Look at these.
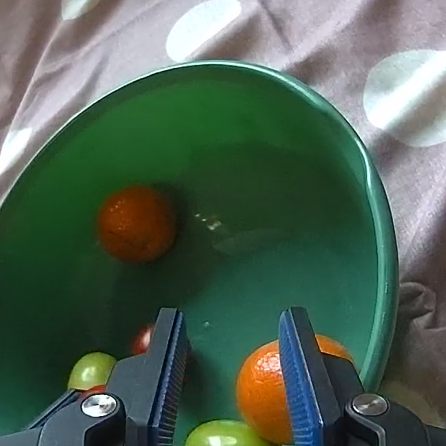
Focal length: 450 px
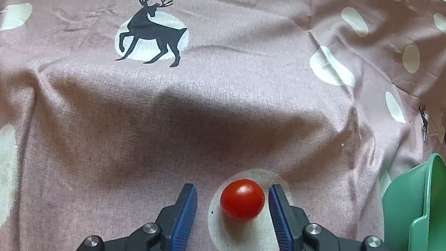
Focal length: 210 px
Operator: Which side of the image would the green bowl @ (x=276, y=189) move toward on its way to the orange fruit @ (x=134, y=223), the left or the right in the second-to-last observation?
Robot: left
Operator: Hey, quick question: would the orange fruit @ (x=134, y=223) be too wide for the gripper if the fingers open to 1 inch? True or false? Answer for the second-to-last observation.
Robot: true
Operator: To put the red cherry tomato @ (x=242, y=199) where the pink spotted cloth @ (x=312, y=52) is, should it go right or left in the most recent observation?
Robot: right
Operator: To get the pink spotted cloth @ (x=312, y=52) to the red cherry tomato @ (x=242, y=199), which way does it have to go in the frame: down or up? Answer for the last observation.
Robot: down
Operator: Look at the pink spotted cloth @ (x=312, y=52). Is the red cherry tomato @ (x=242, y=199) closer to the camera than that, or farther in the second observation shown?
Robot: closer
